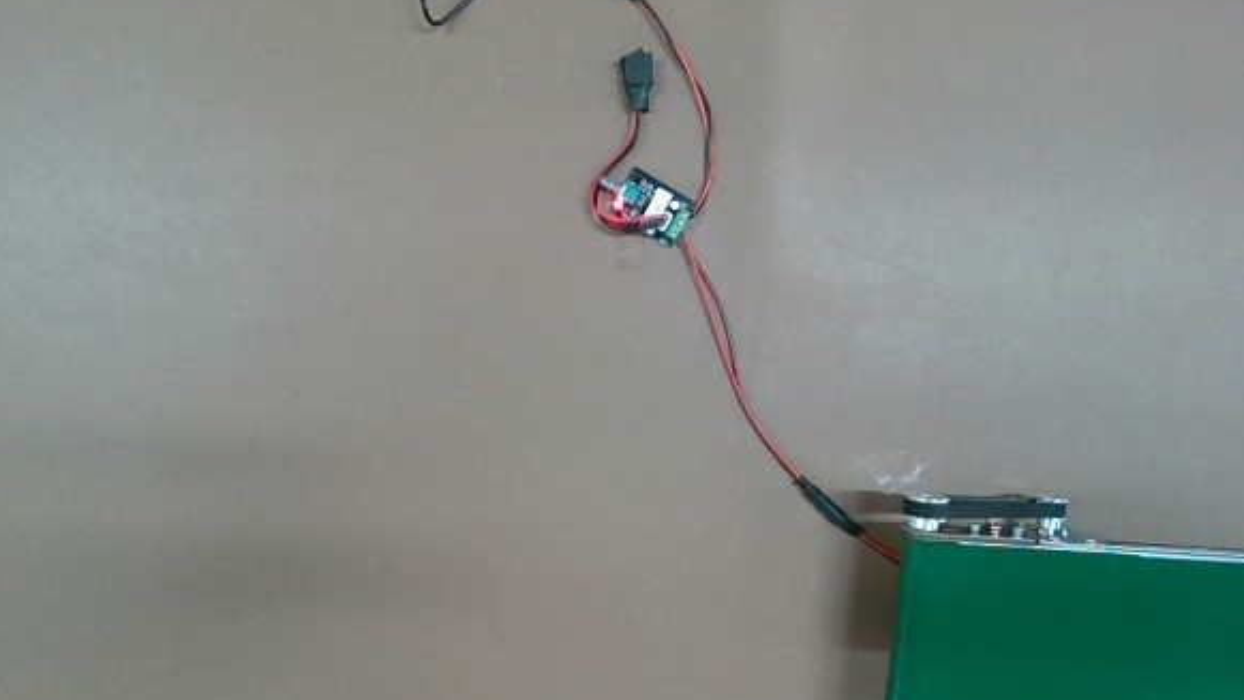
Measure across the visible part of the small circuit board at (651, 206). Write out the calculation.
True size ≈ 5.0 cm
Opposite edges: (618, 187), (683, 225)
Size in the image = √((683 − 618)² + (225 − 187)²) = 75 px
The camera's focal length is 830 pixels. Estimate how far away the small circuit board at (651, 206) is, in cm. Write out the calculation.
Distance = focal length × true size / size in the image = 830 × 5.0 / 75 = 55.3 cm
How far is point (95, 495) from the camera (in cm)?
58.4
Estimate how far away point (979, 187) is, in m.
0.572
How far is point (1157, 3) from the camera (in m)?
0.560
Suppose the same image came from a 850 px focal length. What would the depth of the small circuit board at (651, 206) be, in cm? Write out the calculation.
Distance = focal length × true size / size in the image = 850 × 5.0 / 75 = 56.7 cm
